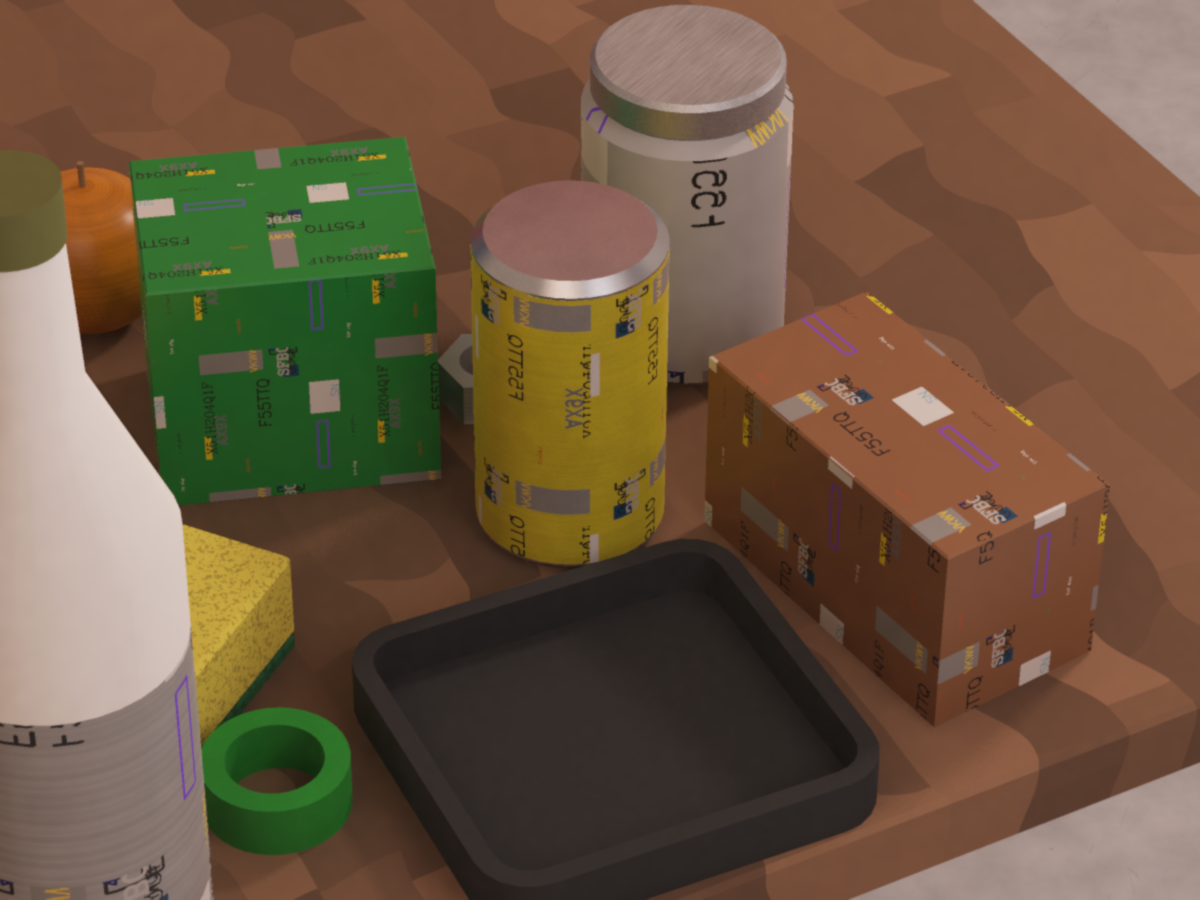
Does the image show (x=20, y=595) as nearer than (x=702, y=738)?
Yes

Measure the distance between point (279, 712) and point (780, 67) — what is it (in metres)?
0.296

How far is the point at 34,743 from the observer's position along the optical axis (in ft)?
3.353

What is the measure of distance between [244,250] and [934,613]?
0.270 metres

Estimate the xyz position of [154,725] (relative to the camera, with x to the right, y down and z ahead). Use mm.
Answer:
(-122, 76, 1037)

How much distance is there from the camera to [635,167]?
132.2cm

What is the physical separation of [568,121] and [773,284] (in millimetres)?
183

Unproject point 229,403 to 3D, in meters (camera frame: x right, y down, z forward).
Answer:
(-0.128, -0.016, 1.303)

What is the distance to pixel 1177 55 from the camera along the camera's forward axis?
3174mm

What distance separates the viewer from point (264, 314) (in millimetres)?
1283

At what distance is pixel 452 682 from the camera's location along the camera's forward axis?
1252 millimetres

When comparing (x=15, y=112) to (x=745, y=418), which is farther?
(x=15, y=112)

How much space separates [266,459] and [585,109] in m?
0.168

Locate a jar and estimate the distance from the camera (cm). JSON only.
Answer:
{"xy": [699, 165], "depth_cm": 131.6}

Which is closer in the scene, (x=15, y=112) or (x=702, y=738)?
(x=702, y=738)

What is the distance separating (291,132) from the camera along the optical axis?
1514 mm

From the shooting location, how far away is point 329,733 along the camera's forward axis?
1209mm

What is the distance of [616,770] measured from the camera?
4.000ft
